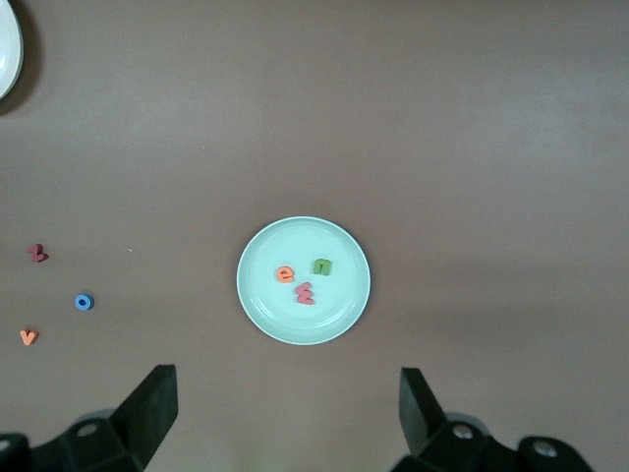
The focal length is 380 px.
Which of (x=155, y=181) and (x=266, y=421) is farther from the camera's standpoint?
(x=266, y=421)

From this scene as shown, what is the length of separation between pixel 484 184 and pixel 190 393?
0.571 metres

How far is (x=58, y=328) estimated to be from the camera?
61.2 centimetres

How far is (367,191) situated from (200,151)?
0.253 metres

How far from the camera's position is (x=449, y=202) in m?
0.562

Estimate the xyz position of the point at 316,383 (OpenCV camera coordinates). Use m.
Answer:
(0.000, 0.236, 0.617)

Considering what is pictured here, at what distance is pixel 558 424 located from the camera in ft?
2.026

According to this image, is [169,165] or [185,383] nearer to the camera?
[169,165]

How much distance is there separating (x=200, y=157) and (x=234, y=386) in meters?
0.370

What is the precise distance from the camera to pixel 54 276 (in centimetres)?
59.8

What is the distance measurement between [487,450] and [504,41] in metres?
0.577

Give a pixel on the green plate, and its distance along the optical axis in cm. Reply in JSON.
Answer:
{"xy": [265, 316], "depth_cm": 58.9}

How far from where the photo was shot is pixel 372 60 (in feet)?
1.743

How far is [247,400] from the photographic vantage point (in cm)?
62.5

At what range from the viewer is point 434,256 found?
57.6 cm

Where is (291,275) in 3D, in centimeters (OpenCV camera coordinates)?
(-3.9, 5.8, 58.1)

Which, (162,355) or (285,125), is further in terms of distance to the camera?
(162,355)

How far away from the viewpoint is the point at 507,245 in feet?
1.873
